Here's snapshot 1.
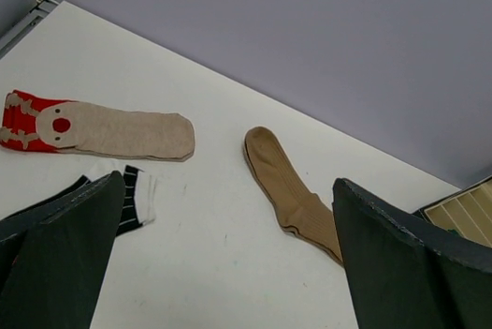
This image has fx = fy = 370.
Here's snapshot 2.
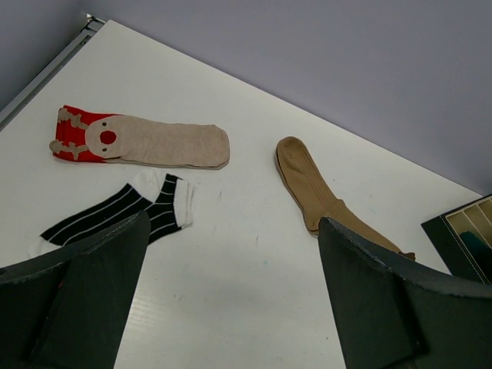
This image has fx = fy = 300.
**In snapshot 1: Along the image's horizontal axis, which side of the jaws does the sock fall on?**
left

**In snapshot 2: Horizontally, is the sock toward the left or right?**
left

